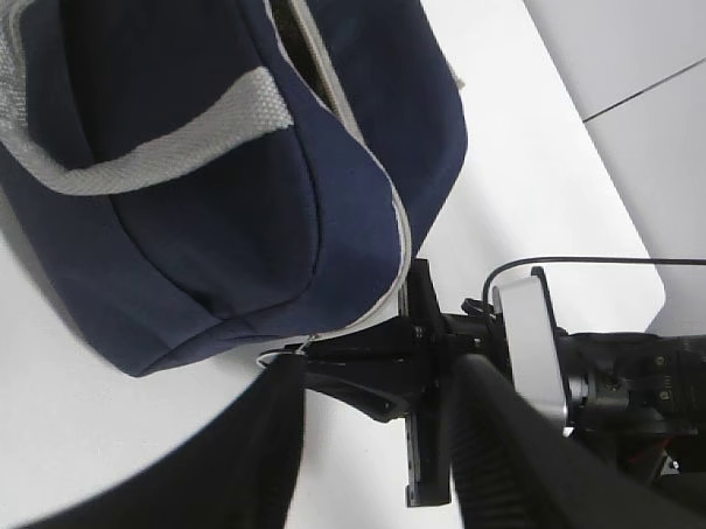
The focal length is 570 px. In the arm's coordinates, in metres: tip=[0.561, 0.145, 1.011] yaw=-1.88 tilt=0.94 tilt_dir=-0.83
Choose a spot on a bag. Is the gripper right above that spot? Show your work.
Bag: pixel (235, 210)
Spot straight below the gripper: (115, 470)
Offset right in the picture ≈ -0.011 m (measured in the arm's xy plane; from this camera angle, the point appears right of the landing spot)
Offset up in the picture ≈ 0.077 m
Picture right, in the arm's axes = (cos(yaw), sin(yaw)) = (cos(-1.88), sin(-1.88)) = (-0.304, -0.953)
Picture up, in the arm's axes = (-sin(yaw), cos(yaw)) = (0.953, -0.304)
Move = offset right · picture right + offset up · picture up = -0.011 · (-0.304, -0.953) + 0.077 · (0.953, -0.304) = (0.077, -0.013) m
Target = tip + move = (0.561, 0.145) + (0.077, -0.013) = (0.638, 0.132) m
Distance to move = √(0.077² + (-0.013)²) = 0.078 m
Lined up (within 0.02 m)? 0.078 ≥ 0.02, so no
